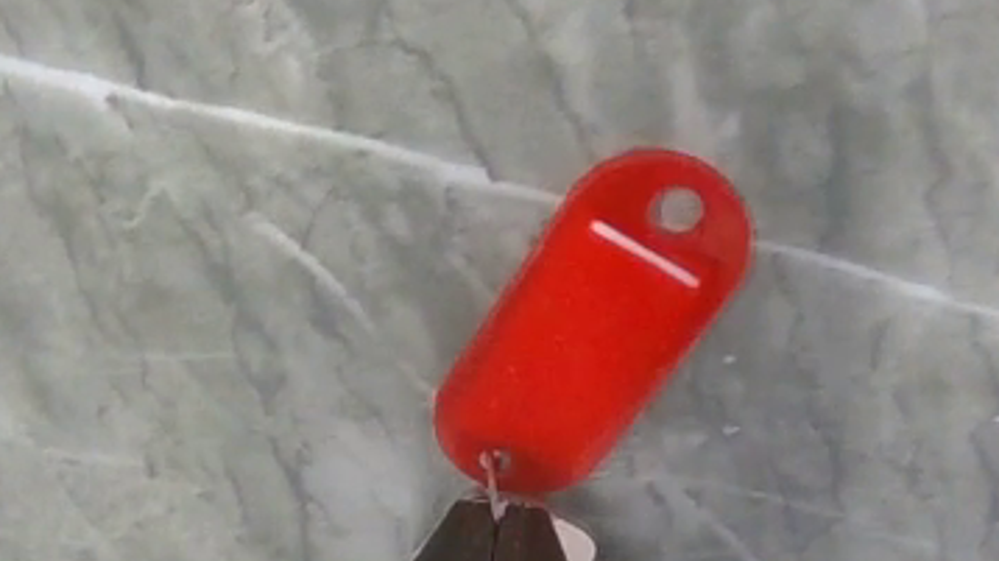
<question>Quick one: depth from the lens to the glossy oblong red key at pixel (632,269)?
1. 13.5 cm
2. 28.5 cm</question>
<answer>1.</answer>
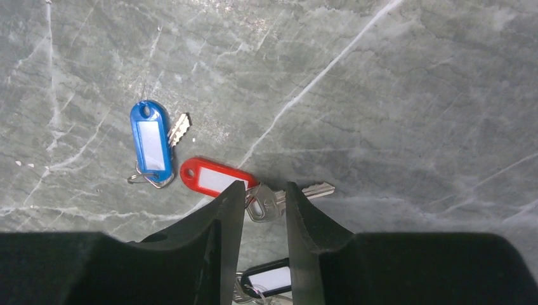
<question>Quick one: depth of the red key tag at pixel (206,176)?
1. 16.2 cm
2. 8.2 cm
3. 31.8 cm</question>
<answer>1.</answer>
